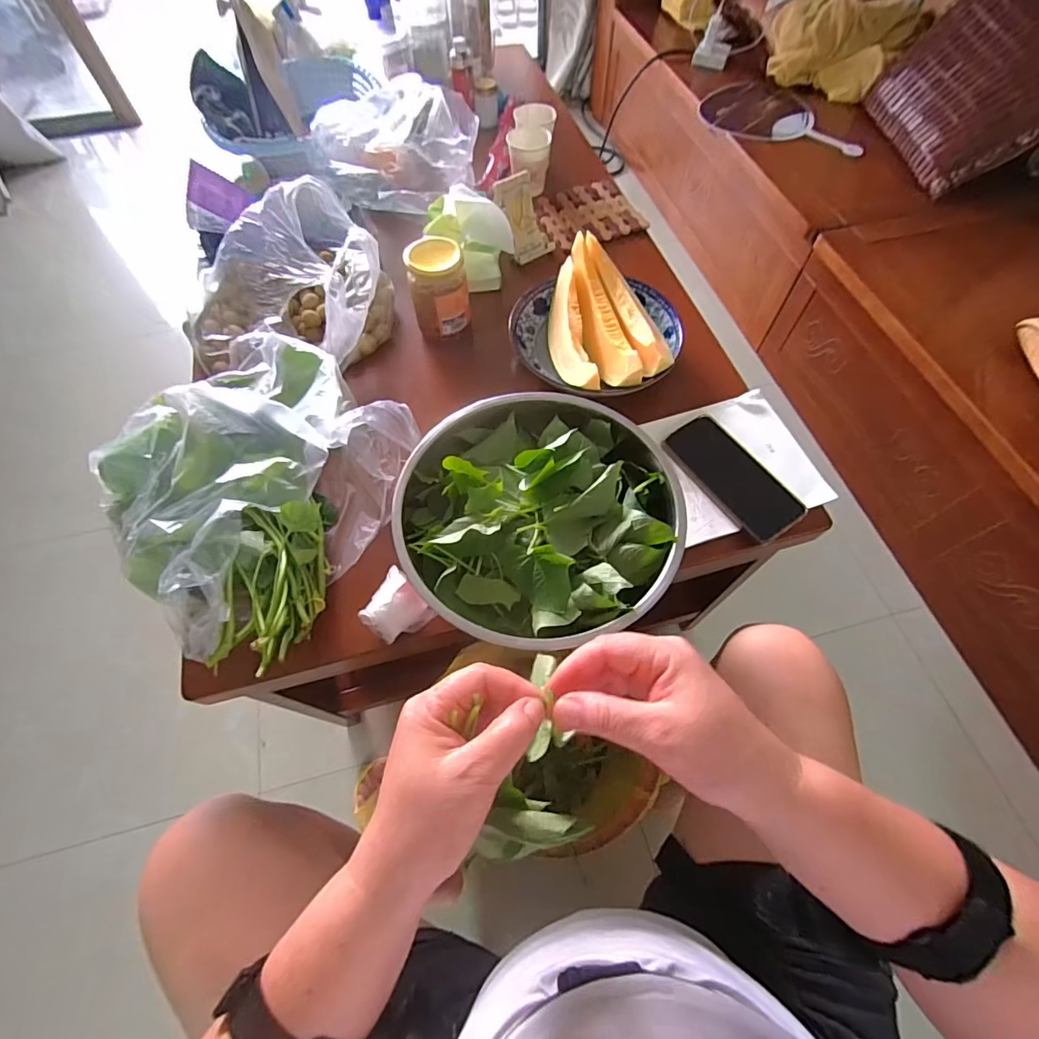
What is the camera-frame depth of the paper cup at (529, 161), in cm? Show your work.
Opposite edges: (533, 127), (533, 198)
True span across the view ≈ 12.0 cm
Span in the image = 198 - 127 = 71 px
Focal length ≈ 490 px
Distance = focal length * true span / span in the image = 490 * 12.0 / 71 = 82.8 cm
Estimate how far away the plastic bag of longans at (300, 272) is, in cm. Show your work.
Opposite edges: (189, 317), (394, 317)
True span across the view ≈ 27.0 cm
Span in the image = 394 - 189 = 205 px
Distance = focal length * true span / span in the image = 490 * 27.0 / 205 = 64.5 cm
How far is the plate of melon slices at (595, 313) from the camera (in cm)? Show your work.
Opposite edges: (541, 285), (651, 384)
True span across the view ≈ 19.3 cm
Span in the image = sqrt((651 - 541)^2 + (384 - 285)^2) = 148 px
Distance = focal length * true span / span in the image = 490 * 19.3 / 148 = 63.9 cm
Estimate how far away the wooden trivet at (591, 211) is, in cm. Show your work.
Opposite edges: (541, 228), (630, 202)
True span across the view ≈ 15.5 cm
Span in the image = sqrt((630 - 541)^2 + (228 - 202)^2) = 93 px
Distance = focal length * true span / span in the image = 490 * 15.5 / 93 = 81.7 cm
